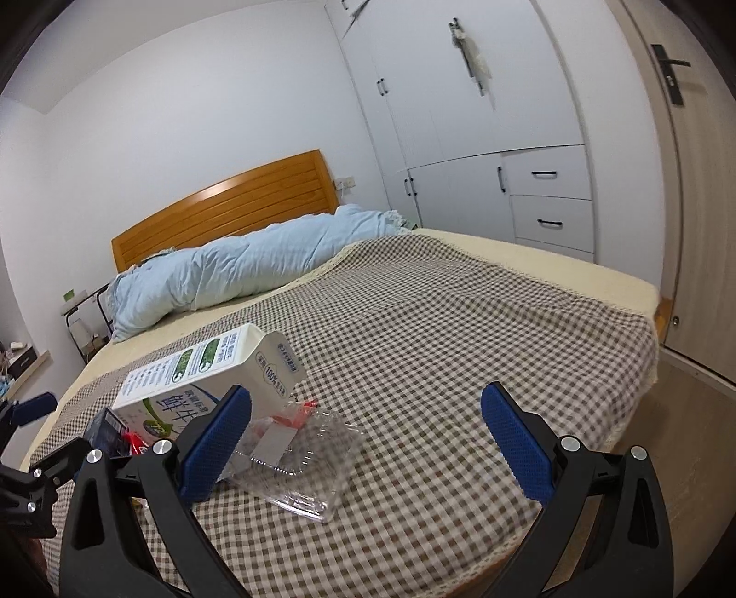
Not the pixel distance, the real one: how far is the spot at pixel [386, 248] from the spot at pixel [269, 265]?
0.385 metres
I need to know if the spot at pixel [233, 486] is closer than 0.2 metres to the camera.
no
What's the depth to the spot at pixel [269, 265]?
0.891 metres
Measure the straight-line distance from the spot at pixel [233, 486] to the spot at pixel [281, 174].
1.961 metres
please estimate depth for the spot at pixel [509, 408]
0.085 metres
